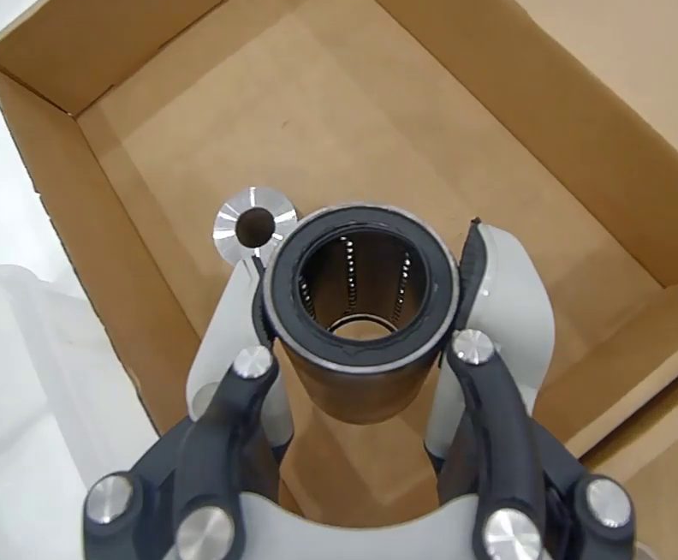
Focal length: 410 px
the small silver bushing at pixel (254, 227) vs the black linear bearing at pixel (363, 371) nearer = black linear bearing
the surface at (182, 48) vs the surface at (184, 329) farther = surface at (182, 48)
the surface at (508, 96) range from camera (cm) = 19
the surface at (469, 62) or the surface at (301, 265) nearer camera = surface at (301, 265)
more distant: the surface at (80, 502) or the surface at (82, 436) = surface at (80, 502)
